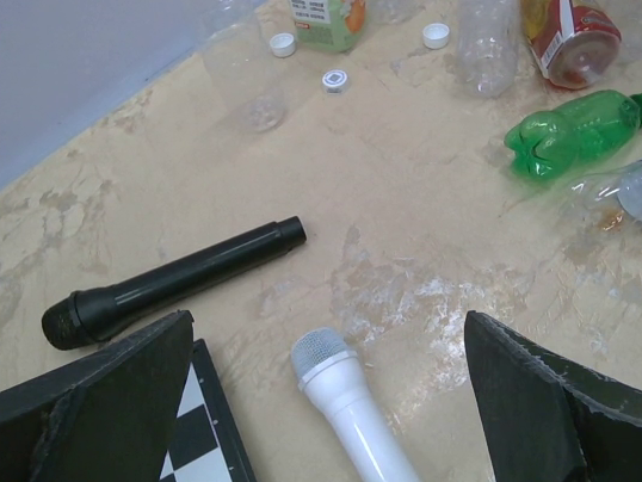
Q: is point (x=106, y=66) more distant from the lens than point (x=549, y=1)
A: Yes.
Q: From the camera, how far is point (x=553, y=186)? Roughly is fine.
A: 42 cm.
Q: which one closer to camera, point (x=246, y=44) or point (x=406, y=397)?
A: Point (x=406, y=397).
